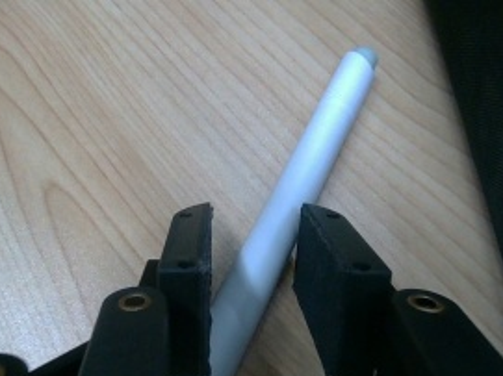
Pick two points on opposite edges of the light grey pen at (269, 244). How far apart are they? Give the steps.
Physical size ≈ 1.0 cm
Endpoints: (249, 235), (289, 254)
Size in pixels = √((289 − 249)² + (254 − 235)²) = 44 px
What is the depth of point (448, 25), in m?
0.137
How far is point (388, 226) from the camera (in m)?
0.117
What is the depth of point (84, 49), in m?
0.147
